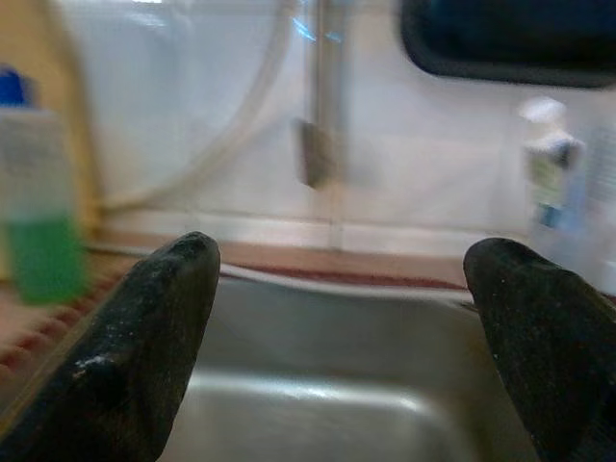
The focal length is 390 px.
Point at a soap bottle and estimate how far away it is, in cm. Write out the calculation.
Position in the image: (43, 250)
Endpoints: (14, 72), (53, 302)
Span in the image = √((53 - 14)² + (302 - 72)²) = 233 px
Actual span ≈ 19.5 cm
Distance from the camera = focal length · actual span / span in the image = 390 · 19.5 / 233 = 32.6 cm
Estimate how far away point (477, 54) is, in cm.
37.9
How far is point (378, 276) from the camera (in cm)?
42.9
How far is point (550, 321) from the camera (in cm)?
6.9
